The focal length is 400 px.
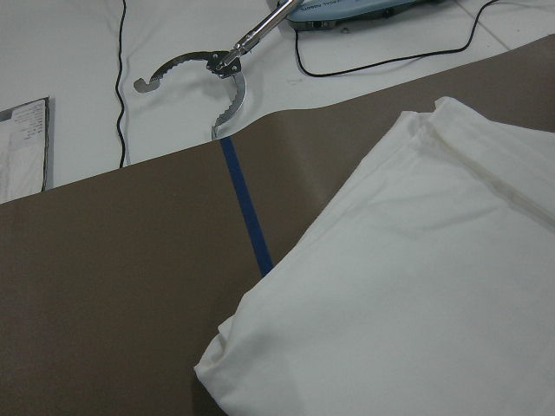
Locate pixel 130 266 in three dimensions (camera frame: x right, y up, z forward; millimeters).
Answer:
(-111, -42, 305)

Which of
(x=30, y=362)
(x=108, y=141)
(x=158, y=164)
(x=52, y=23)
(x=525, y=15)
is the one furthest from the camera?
(x=52, y=23)

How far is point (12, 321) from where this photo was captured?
290 mm

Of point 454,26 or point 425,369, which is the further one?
point 454,26

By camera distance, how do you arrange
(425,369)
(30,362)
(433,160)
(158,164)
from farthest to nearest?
(158,164), (433,160), (30,362), (425,369)

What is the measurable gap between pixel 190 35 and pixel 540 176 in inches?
21.80

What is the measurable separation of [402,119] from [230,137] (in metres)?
0.151

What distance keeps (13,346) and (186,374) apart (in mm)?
128

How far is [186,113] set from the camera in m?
0.549

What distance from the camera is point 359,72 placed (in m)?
0.560

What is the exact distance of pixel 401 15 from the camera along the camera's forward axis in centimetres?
61.9

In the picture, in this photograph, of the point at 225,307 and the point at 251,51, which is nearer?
the point at 225,307

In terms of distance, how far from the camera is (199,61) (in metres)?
0.608

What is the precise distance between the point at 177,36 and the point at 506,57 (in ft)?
1.603

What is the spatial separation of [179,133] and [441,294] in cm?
38.8

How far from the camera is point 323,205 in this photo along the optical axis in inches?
12.49

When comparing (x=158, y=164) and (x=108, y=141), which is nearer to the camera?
(x=158, y=164)

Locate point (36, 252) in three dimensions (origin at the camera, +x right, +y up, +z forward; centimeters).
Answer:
(-19.3, -3.4, 32.2)

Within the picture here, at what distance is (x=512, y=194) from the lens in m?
0.302

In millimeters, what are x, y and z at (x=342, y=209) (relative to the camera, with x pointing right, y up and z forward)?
(48, 1, 296)

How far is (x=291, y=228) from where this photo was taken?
0.309m

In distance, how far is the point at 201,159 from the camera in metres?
0.358

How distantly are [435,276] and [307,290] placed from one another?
8.8cm
